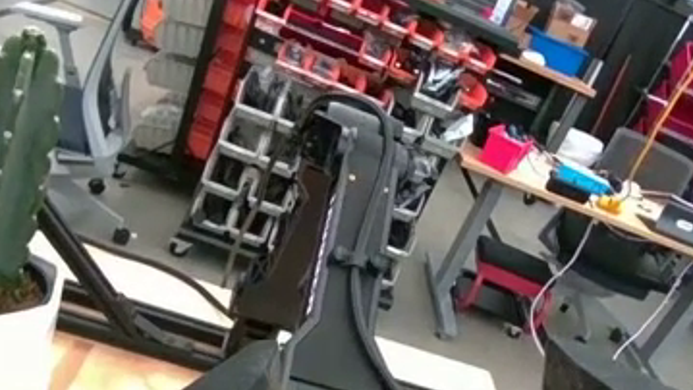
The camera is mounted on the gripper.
What depth would a depth sensor at the camera report for point x=444, y=209?
1) 19.8 feet
2) 12.8 feet
Answer: 2
depth from camera for point x=107, y=375
1) 2.2 feet
2) 1.1 feet
Answer: 1
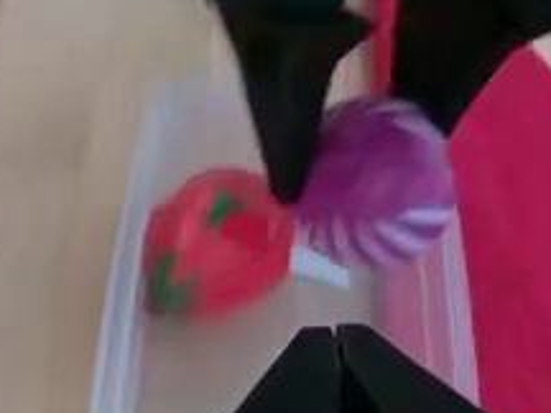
What depth would a depth sensor at the camera report for point x=271, y=307?
1) 1.7 feet
2) 1.0 feet
Answer: 2
depth from camera for point x=284, y=401
Measure in feet.
Answer: 0.3 feet
